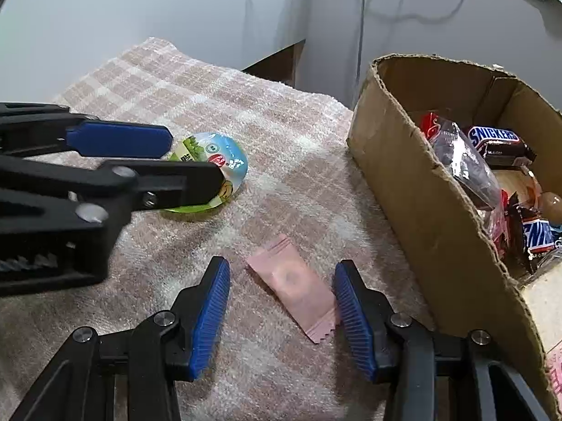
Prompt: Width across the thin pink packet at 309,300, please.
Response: 2.0 centimetres.

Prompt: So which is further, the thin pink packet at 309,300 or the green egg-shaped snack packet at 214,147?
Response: The green egg-shaped snack packet.

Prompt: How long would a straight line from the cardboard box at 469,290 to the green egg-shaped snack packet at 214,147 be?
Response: 13.1 centimetres.

